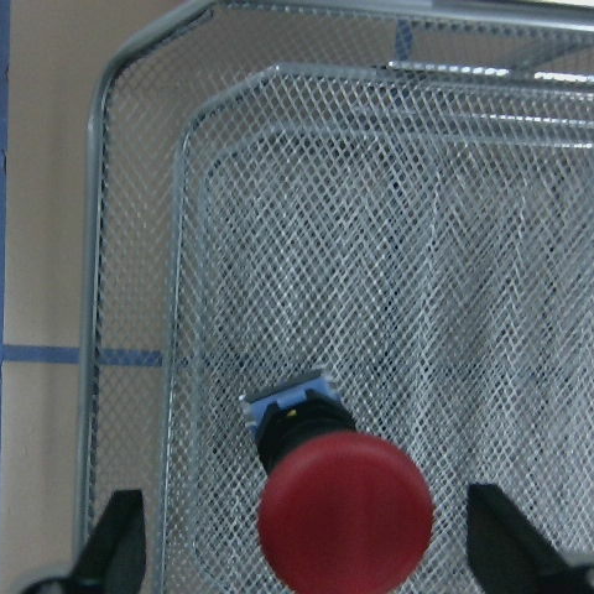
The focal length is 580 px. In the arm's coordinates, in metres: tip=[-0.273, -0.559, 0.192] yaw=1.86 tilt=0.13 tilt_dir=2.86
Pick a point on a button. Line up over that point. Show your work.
Button: pixel (348, 509)
Going straight down, the gripper lands at: (302, 504)
Offset right in the picture ≈ 0.005 m
Offset up in the picture ≈ 0.012 m
Picture right, in the arm's axes = (cos(yaw), sin(yaw)) = (cos(1.86), sin(1.86)) = (-0.285, 0.958)
Picture up, in the arm's axes = (-sin(yaw), cos(yaw)) = (-0.958, -0.285)
Move = offset right * picture right + offset up * picture up = 0.005 * (-0.285, 0.958) + 0.012 * (-0.958, -0.285) = (-0.013, 0.001) m
Goal = tip + move = (-0.273, -0.559) + (-0.013, 0.001) = (-0.286, -0.558) m
Length of the move = sqrt((-0.013)^2 + 0.001^2) = 0.013 m
Lined up before moving (within 0.02 m)? 0.013 < 0.02, so yes
